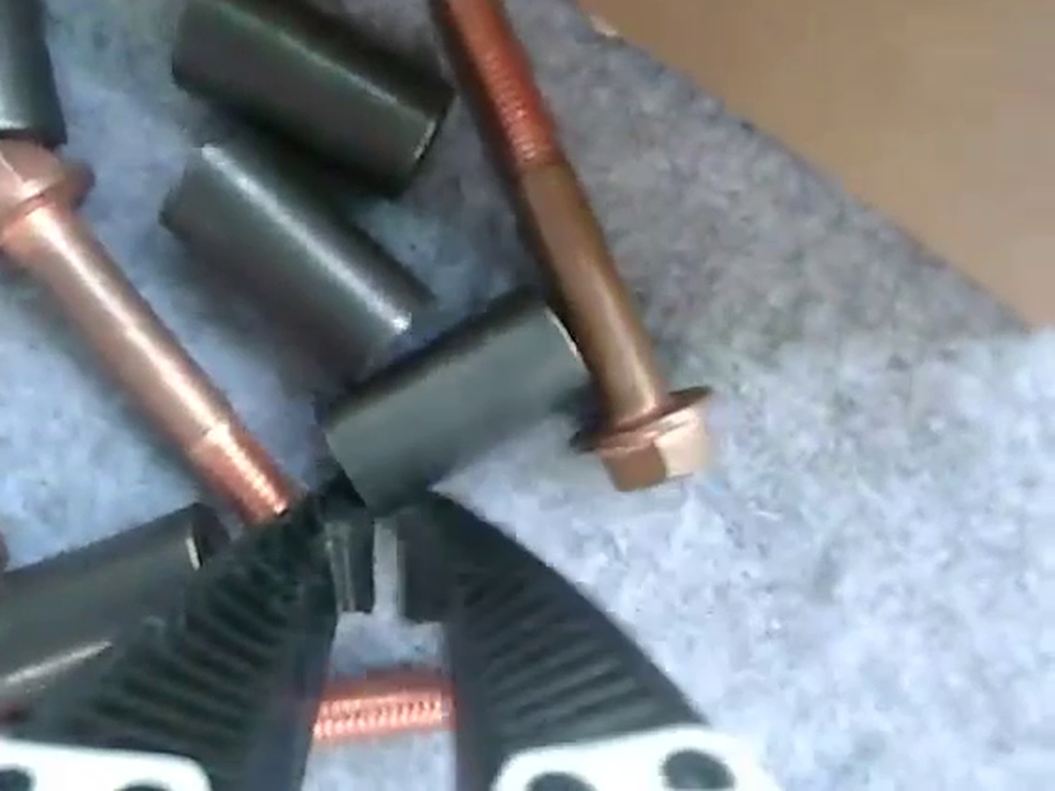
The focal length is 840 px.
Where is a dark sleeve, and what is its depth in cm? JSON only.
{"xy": [457, 395], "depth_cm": 11.0}
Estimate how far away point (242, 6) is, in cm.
10.7
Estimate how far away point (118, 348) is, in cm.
11.4
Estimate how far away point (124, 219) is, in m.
0.122
